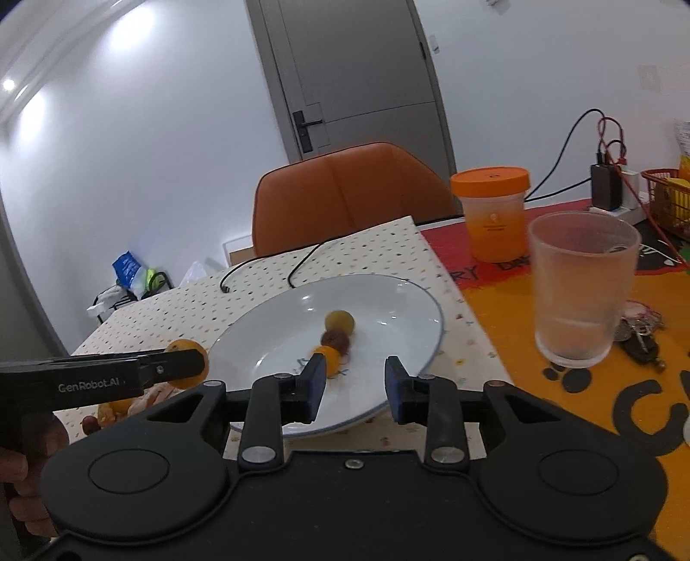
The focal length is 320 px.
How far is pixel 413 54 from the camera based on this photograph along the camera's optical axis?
4.584 ft

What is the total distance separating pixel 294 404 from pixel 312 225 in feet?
2.09

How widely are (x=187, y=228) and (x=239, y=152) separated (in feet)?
1.84

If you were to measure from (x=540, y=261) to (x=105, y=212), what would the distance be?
7.745 ft

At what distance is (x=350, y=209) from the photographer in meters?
0.76

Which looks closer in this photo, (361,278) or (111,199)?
(361,278)

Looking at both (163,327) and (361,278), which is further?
(163,327)

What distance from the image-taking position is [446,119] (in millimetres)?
1558

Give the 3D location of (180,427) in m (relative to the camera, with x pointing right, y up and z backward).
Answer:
(-0.040, -0.033, -0.061)

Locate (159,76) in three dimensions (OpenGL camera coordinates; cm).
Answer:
(-114.7, 122.7, -133.5)

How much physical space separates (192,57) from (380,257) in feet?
5.86

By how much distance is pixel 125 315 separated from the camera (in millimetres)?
553

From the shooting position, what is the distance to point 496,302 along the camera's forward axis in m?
0.30

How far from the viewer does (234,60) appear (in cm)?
135.8

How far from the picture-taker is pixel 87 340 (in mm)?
488

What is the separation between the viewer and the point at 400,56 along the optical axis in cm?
140.3

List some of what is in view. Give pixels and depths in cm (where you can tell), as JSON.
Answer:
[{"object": "orange-lidded jar", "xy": [496, 215], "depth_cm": 34.7}, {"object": "frosted cup", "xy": [581, 294], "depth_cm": 16.8}, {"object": "small orange fruit", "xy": [331, 354]}, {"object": "plate", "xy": [397, 311], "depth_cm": 29.3}]

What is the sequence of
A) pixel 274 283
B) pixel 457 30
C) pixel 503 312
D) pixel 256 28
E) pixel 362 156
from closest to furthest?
1. pixel 503 312
2. pixel 274 283
3. pixel 362 156
4. pixel 457 30
5. pixel 256 28
